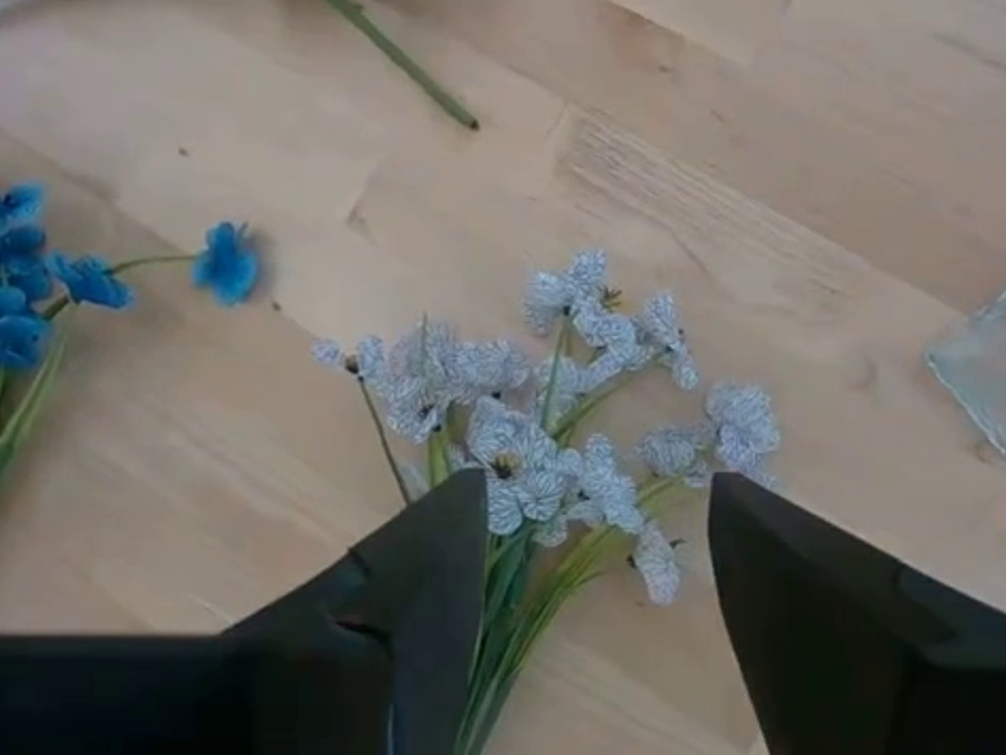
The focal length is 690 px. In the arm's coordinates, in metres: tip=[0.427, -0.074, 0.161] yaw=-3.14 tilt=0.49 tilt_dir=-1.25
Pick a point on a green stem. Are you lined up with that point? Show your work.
Green stem: at (369, 30)
Where the gripper would land: (632, 465)
Error right in the picture: about -0.113 m
Error up in the picture: about 0.187 m
Picture right, in the arm's axes = (cos(yaw), sin(yaw)) = (cos(-3.14), sin(-3.14)) = (-1.000, -0.002)
Picture up, in the arm's axes = (-sin(yaw), cos(yaw)) = (0.002, -1.000)
Move = error right * picture right + error up * picture up = -0.113 * (-1.000, -0.002) + 0.187 * (0.002, -1.000) = (0.113, -0.187) m
Goal = tip + move = (0.427, -0.074) + (0.113, -0.187) = (0.540, -0.261) m
Distance to move = sqrt(0.113^2 + (-0.187)^2) = 0.218 m
Lined up (within 0.02 m)? 0.218 >= 0.02, so no
